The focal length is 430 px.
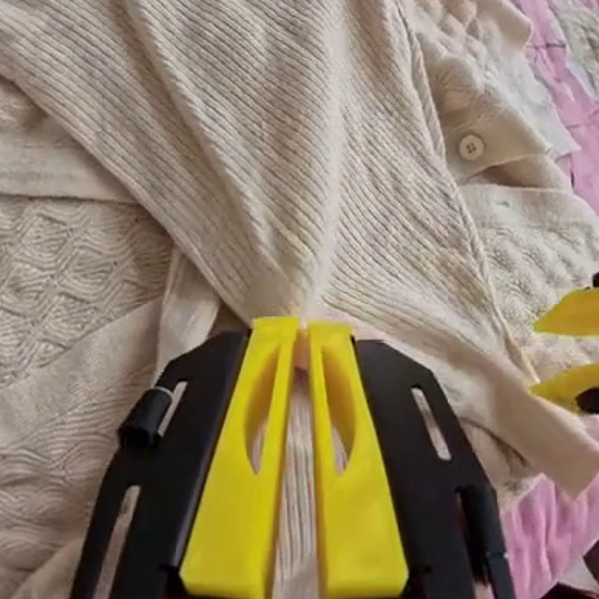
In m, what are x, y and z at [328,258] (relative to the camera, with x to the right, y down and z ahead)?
(0.015, -0.022, 0.234)

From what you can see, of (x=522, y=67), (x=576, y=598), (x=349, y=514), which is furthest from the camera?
(x=576, y=598)

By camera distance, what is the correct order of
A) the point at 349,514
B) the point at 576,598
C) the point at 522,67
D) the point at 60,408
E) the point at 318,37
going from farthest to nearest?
the point at 576,598 → the point at 522,67 → the point at 318,37 → the point at 60,408 → the point at 349,514

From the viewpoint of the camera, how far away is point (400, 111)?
257mm

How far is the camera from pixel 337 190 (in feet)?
0.775

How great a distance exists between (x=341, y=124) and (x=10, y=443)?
0.832 ft

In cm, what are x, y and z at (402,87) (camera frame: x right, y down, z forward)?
(6.6, -13.8, 25.8)

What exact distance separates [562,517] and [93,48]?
1.622 feet

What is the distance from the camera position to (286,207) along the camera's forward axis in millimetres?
228

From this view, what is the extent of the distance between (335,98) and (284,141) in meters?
0.043

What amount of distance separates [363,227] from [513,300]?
12.5cm

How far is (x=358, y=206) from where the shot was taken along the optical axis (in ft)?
0.795

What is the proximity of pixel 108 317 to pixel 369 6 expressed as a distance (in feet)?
0.855

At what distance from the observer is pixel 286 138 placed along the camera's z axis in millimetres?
232

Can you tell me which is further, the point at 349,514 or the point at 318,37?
the point at 318,37

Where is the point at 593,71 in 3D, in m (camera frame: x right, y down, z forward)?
(0.353, -0.279, 0.412)

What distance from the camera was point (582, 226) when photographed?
323 mm

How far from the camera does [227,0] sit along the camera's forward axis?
223 mm

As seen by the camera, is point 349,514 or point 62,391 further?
point 62,391

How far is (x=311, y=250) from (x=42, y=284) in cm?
14.8

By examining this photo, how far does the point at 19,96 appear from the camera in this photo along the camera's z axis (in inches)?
8.13

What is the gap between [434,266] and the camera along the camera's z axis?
25.1 cm

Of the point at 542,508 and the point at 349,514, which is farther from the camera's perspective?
the point at 542,508
